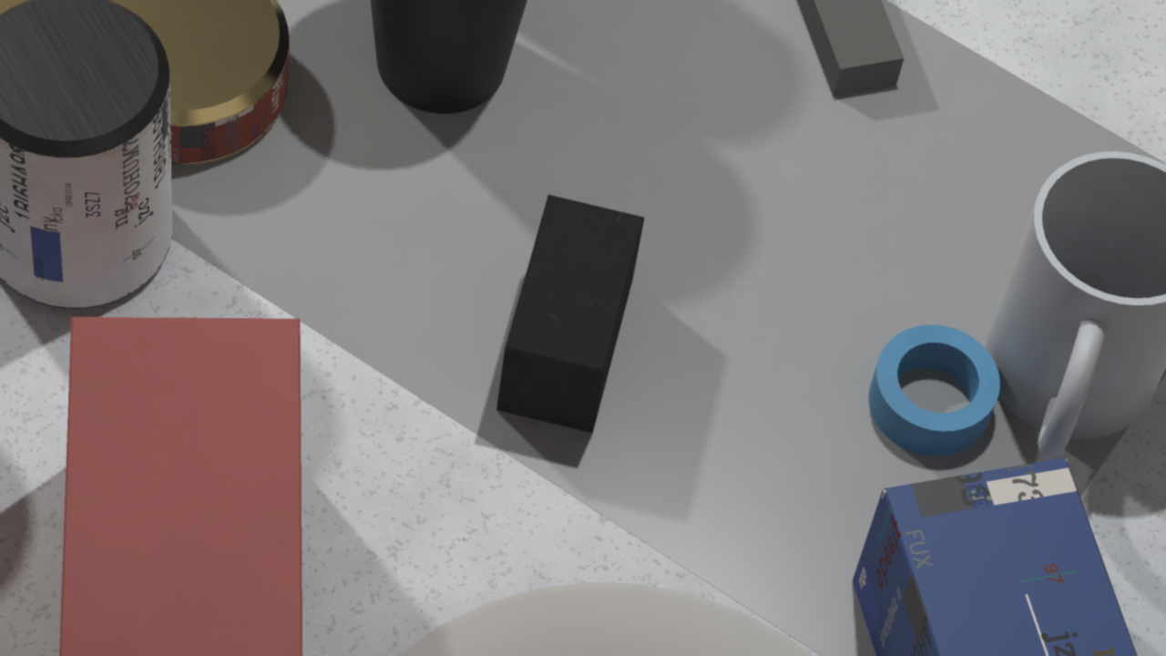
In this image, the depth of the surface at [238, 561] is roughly 1.2 m.
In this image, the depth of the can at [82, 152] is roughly 1.2 m.
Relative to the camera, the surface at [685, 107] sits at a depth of 1.4 m.
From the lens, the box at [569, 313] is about 1.3 m away.
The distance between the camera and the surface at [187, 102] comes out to 1.3 m.
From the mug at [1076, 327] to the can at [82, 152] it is 0.4 m.
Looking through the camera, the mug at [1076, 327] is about 1.3 m away.
